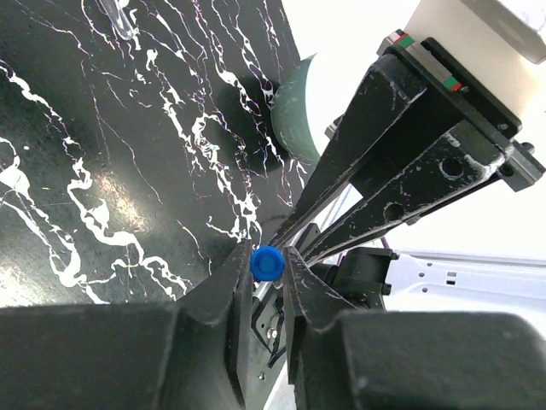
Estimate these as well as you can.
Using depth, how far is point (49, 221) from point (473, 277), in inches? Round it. Roughly 16 inches
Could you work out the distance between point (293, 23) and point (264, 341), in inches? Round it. Roughly 18 inches
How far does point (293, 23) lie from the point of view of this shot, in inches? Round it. Roughly 20 inches
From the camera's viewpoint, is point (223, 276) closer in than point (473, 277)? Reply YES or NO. YES
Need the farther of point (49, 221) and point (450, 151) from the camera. Point (49, 221)
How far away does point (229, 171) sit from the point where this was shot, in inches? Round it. Roughly 15 inches
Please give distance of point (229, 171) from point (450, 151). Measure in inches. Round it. Roughly 12 inches
